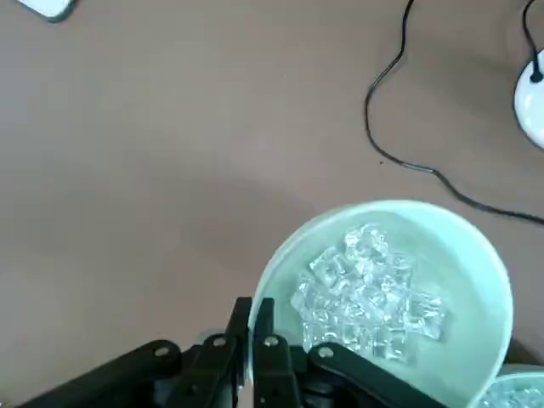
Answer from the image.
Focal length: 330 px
Question: quick q: the small green bowl located at (476, 280) under 7 centimeters from the cam? Answer yes or no.
Answer: no

Question: How far is pixel (317, 211) from me, looking through this camera (cm)? Tell me briefly.
Answer: Estimated at 41.4 centimeters.

Question: How far is pixel (142, 34) away from the small green bowl located at (476, 280) (cm)? Tell me briefly.
Answer: Estimated: 56.7 centimeters.

Question: If you measured straight from pixel (41, 326) to pixel (502, 246) with a ruler, what would you get (cm)? Answer in a sentence.
Answer: I'd say 66.0 centimeters.

Question: Determine whether pixel (404, 62) or pixel (142, 34) is closer to the camera. Tell me briefly.
Answer: Closer: pixel (404, 62)

Question: How far into the scene is pixel (502, 246), counting from the camera (cm)? Tell me briefly.
Answer: Looks like 35.2 centimeters.

Question: How far does the camera sit from pixel (76, 286) (cm)? Answer in a sentence.
Answer: It's about 51.2 centimeters away.

Question: Would you say pixel (41, 326) or pixel (213, 273) is farther from the camera? Answer in a sentence.
Answer: I think pixel (41, 326).

